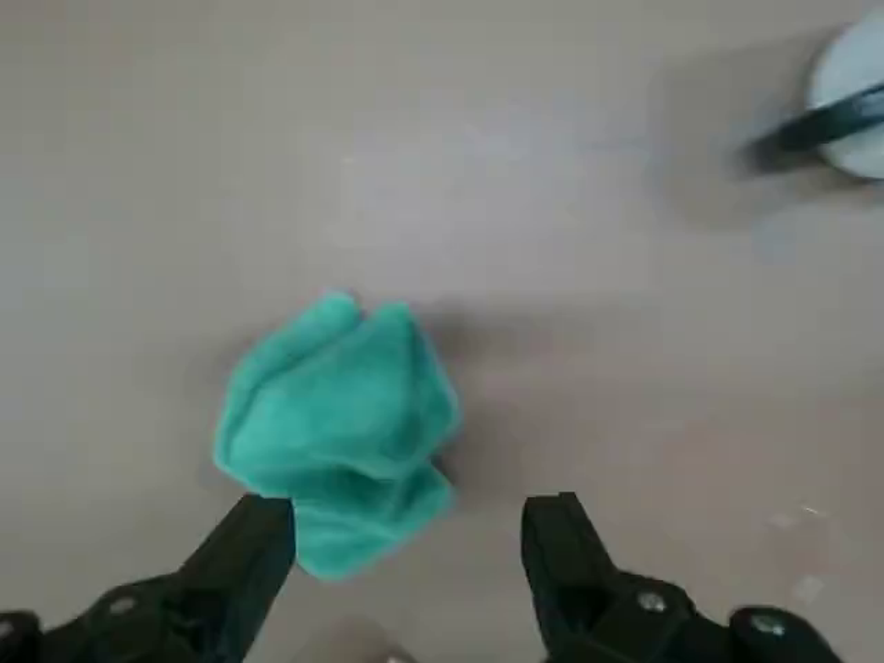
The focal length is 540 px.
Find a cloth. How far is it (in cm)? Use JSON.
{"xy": [341, 408], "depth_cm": 26.6}
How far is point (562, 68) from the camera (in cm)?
28.6
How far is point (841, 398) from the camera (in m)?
0.31
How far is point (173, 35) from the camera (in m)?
0.28
